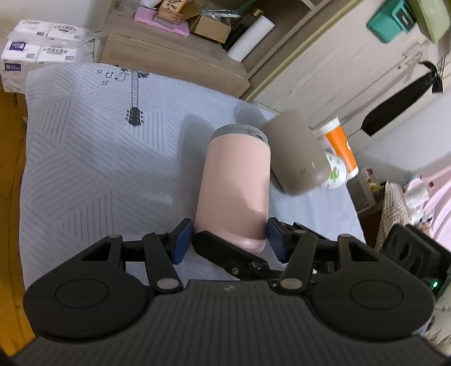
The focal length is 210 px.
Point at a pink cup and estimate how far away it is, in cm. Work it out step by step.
Location: (234, 183)
Edges: (200, 185), (269, 191)
Apparent size = √((269 − 200)² + (191 − 185)²) = 69 px
Real size ≈ 5.5 cm
Distance from the camera = focal length × real size / apparent size = 210 × 5.5 / 69 = 16.7 cm
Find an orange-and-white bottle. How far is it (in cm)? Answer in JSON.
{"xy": [338, 146], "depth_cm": 40.3}
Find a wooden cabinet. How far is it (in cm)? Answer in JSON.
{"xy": [175, 56], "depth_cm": 47.4}
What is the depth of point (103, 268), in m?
0.060
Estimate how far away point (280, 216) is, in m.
0.264
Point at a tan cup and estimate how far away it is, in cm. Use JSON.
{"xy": [296, 152], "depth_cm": 24.8}
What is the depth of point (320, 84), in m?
0.619
